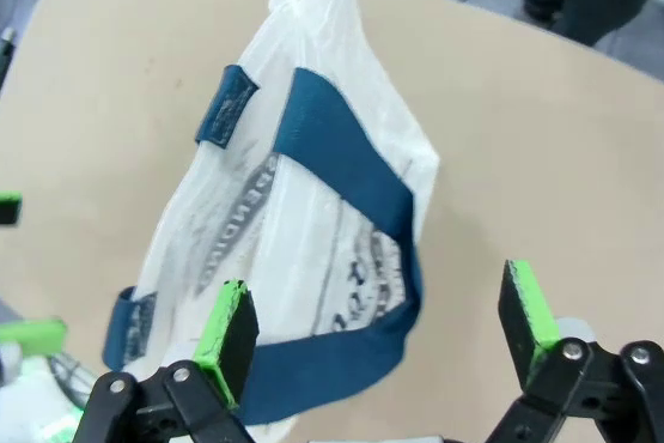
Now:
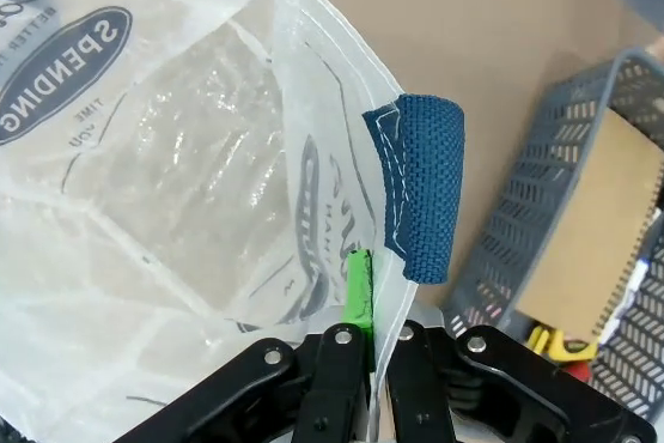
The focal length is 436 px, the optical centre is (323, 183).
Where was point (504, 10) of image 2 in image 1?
[589, 124]
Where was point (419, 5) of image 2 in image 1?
[517, 134]
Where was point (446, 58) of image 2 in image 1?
[547, 179]
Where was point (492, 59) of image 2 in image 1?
[585, 172]
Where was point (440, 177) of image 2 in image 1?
moved
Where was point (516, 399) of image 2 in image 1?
on the gripper
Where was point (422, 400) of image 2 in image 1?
on the gripper
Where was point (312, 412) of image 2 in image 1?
on the gripper
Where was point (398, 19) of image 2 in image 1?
[502, 151]
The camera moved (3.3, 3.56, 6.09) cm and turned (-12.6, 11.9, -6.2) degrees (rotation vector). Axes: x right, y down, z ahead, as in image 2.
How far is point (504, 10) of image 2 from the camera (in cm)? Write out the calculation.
Same point in image 1: (589, 124)
Lens distortion: too large to triangulate
Estimated depth ≈ 36.0 cm
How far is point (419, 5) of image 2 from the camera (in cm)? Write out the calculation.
Same point in image 1: (517, 134)
Lens distortion: too large to triangulate
Estimated depth ≈ 36.9 cm
